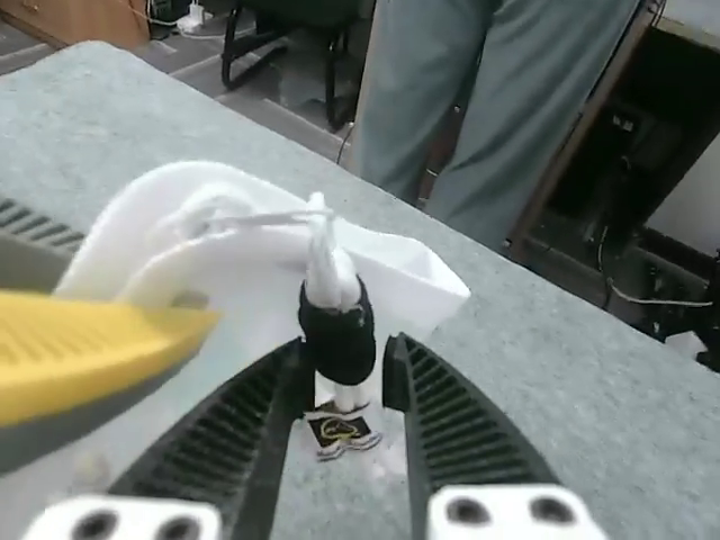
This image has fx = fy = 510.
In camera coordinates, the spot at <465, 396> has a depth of 4 in.
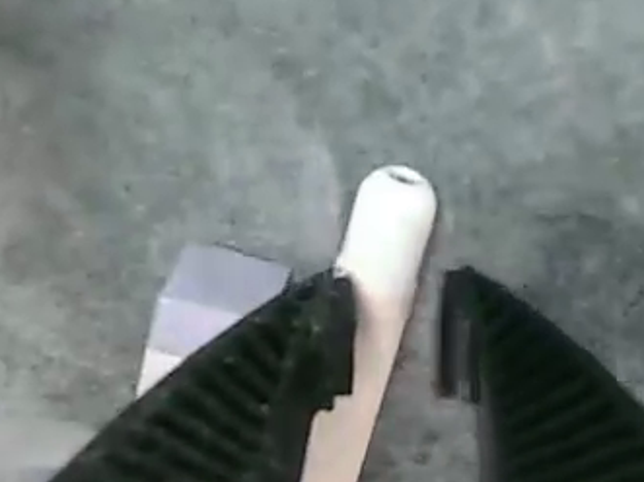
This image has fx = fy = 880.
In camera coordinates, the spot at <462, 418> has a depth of 6 in.
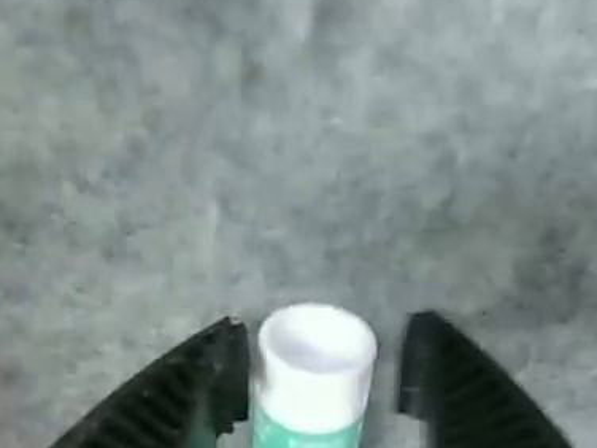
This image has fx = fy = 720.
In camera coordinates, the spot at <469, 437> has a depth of 4 in.
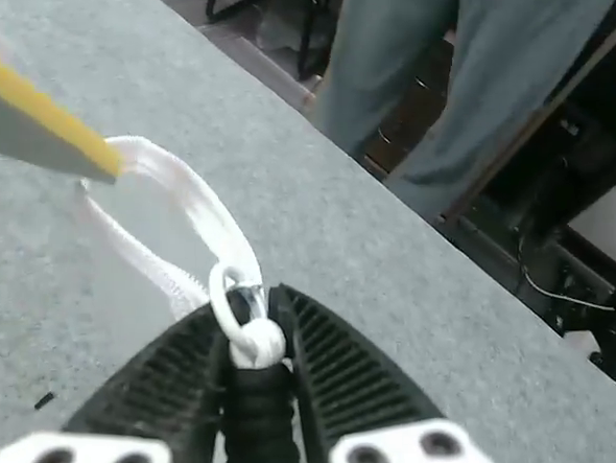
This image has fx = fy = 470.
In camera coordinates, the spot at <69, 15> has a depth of 21 in.
